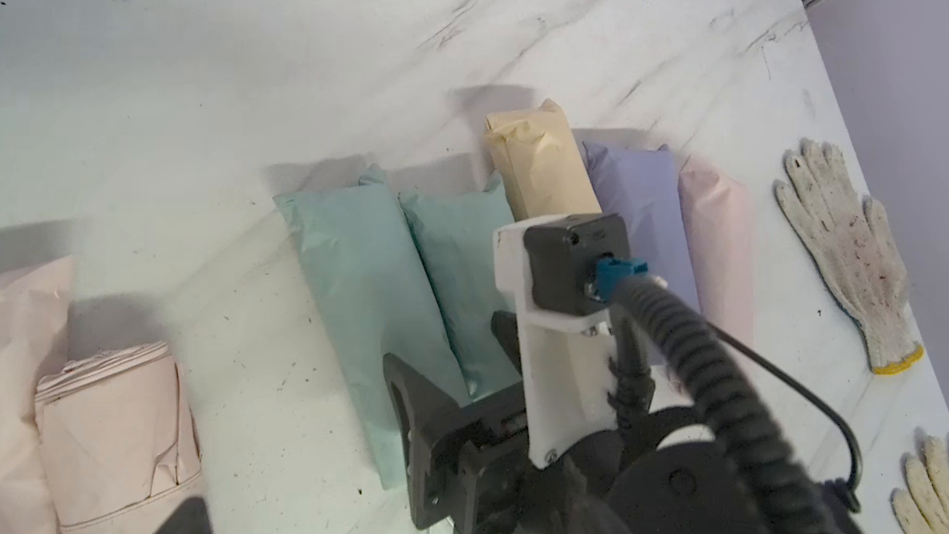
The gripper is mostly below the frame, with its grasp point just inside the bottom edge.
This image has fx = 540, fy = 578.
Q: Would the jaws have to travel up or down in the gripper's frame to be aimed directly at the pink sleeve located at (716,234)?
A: down
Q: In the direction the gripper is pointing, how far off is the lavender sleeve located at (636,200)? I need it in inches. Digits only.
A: 12.5
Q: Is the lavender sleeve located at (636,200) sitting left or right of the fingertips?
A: right
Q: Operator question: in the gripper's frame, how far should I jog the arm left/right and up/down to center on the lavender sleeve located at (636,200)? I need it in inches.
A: right by 7.2; down by 3.3
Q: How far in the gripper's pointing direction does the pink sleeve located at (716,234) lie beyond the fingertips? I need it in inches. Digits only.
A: 12.5
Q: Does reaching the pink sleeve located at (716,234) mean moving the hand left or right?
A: right
